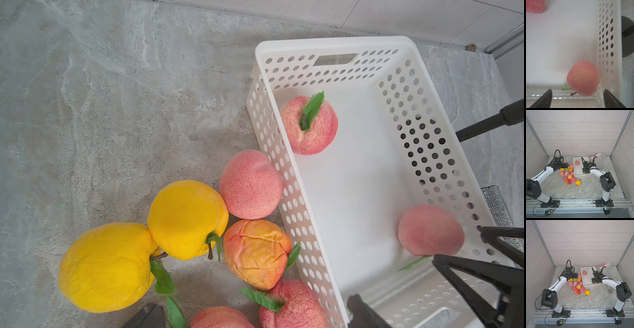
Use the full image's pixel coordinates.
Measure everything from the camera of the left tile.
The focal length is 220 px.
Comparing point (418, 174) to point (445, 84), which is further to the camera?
point (445, 84)

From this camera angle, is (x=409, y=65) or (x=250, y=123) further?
(x=409, y=65)

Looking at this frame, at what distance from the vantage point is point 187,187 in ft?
0.654

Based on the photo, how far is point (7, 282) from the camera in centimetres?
18.6

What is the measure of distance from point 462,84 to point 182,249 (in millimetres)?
602

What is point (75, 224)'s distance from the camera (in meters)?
0.214

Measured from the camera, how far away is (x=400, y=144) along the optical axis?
1.181ft

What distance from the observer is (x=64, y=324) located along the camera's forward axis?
0.188 m

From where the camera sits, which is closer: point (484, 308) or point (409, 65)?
point (484, 308)

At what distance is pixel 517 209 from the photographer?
1.409 feet

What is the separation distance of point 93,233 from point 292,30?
374mm

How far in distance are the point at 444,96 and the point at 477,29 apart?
202mm

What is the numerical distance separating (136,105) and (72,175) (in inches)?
3.84

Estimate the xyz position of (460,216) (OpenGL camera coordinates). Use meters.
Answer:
(0.267, -0.067, -0.302)

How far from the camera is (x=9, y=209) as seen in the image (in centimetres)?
20.3

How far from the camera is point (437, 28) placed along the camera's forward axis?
0.493 meters

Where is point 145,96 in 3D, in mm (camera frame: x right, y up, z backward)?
(-141, 75, -274)

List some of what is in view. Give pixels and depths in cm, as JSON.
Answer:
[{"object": "worktop", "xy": [84, 94], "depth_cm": 25.3}, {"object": "peaches", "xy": [251, 185], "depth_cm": 21.1}, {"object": "basket", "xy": [328, 41], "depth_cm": 27.1}]
